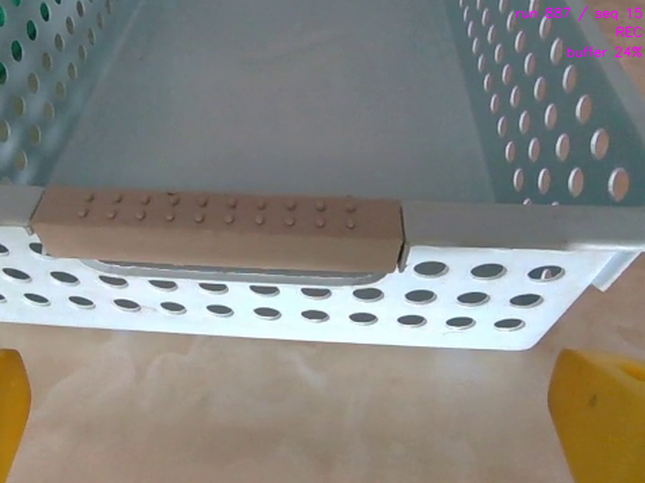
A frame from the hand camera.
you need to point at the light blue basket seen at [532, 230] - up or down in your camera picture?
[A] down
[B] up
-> B
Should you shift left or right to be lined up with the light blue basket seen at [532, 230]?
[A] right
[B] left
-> A
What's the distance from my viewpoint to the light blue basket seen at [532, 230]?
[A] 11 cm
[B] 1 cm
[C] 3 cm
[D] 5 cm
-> A
